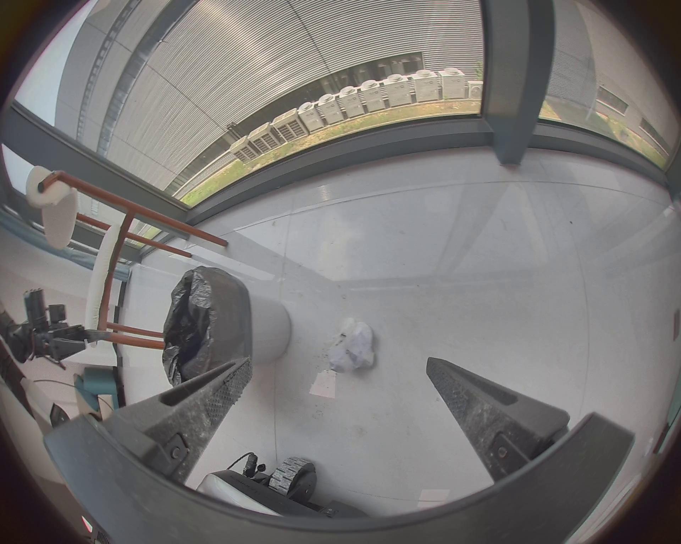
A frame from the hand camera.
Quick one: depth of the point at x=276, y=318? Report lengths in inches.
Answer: Roughly 16.7 in from the viewpoint.
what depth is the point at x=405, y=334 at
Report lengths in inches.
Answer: Roughly 13.7 in.
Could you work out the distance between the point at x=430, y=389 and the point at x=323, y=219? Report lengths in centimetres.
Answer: Best guess: 48.0 cm.
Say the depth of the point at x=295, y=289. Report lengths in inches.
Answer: 19.1 in, roughly.
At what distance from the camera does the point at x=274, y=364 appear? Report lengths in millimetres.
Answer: About 449 mm from the camera.
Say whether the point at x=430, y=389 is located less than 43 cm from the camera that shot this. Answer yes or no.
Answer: Yes.
